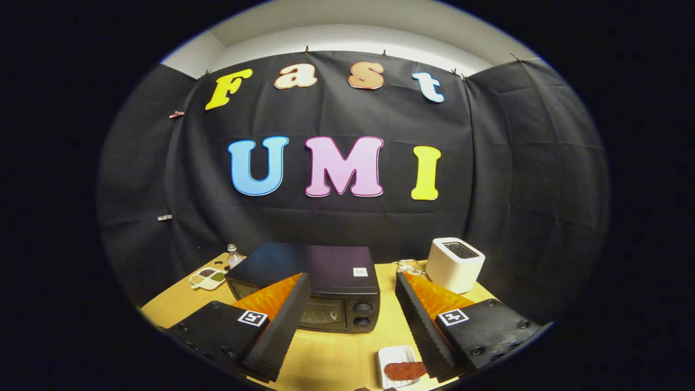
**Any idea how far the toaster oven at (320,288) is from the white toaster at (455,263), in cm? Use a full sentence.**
The real-world distance between the toaster oven at (320,288) and the white toaster at (455,263) is approximately 35.2 cm.

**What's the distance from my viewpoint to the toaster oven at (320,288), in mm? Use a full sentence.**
The estimated depth of the toaster oven at (320,288) from the camera is 282 mm.

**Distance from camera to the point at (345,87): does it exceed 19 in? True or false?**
true

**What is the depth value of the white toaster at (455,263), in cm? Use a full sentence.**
Relative to the camera, the white toaster at (455,263) sits at a depth of 39.5 cm.

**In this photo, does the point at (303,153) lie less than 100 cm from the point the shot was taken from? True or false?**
true

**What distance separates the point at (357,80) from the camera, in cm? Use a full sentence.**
The range from the camera to the point at (357,80) is 72.5 cm.

